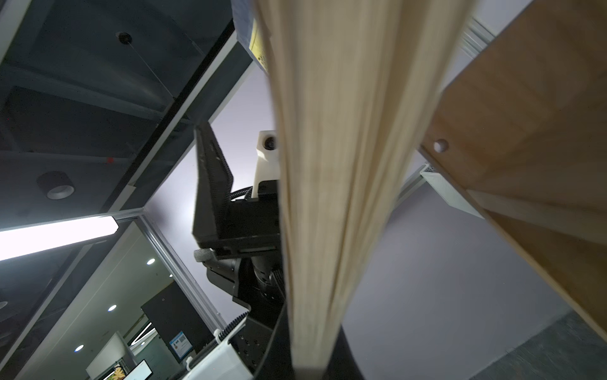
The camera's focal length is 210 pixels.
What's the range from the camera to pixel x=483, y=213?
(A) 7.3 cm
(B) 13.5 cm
B
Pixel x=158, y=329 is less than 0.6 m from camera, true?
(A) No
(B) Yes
A
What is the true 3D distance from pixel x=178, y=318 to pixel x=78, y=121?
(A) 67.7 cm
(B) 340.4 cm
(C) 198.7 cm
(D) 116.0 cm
C
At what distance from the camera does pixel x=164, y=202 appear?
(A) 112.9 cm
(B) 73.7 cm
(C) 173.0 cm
B
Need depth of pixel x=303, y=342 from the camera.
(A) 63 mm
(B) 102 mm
A
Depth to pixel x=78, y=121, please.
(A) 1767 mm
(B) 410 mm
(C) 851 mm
A
